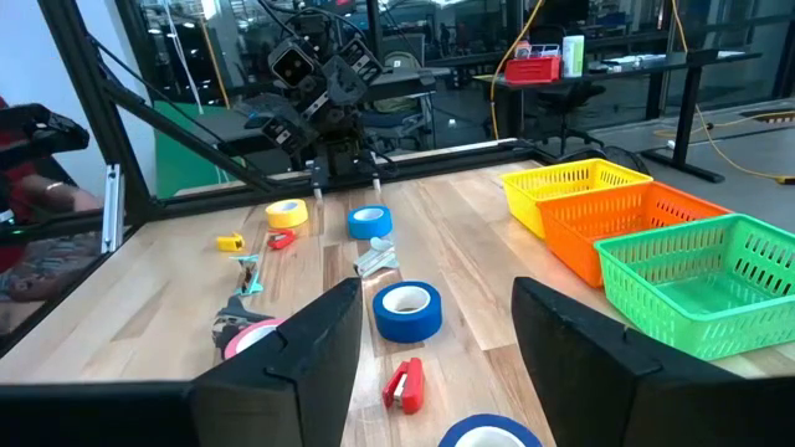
Horizontal side of the small red stapler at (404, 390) where the fingertips appear: right
Comparing the blue tape roll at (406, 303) and the green basket at (699, 275), the object at the greater distance from the gripper's fingertips is the green basket.
The way the small red stapler must go, vertically in the frame, to land at the blue tape roll is up.
